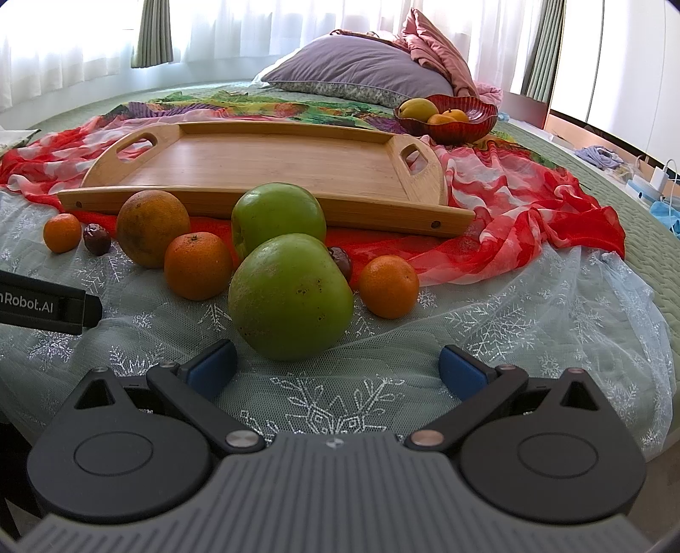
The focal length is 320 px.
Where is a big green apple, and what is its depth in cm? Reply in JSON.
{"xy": [272, 210], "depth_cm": 17.3}
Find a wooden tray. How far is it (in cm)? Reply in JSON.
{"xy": [357, 173], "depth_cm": 32.2}
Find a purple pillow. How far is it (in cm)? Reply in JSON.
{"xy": [350, 68], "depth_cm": 88.7}
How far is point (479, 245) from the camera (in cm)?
22.4
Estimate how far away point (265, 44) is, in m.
1.385
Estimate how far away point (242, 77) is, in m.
1.508
